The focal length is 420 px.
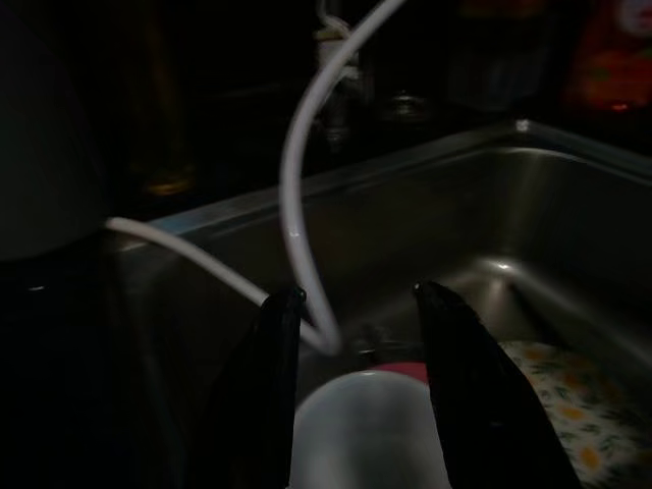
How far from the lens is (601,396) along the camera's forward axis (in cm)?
41.6

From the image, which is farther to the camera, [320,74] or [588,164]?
[588,164]

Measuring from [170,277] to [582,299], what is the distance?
48.1cm

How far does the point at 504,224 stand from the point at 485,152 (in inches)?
4.40

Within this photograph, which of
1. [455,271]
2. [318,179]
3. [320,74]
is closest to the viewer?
[320,74]

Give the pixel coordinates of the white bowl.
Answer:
[367,428]

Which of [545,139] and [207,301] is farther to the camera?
[545,139]

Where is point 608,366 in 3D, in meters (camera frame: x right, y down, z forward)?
(0.321, 0.145, 0.464)

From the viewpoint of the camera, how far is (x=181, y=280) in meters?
0.344

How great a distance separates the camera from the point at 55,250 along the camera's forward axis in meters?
0.306

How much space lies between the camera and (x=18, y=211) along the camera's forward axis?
0.913 feet

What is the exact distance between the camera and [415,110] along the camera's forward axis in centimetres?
50.1

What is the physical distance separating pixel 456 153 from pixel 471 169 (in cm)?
2.9

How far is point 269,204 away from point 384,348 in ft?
0.756

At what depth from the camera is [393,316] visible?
53.4 centimetres

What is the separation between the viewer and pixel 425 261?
54.2cm

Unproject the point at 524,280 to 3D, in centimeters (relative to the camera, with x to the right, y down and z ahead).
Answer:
(26.9, 5.7, 56.0)

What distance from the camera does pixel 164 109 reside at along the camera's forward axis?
34.4 centimetres
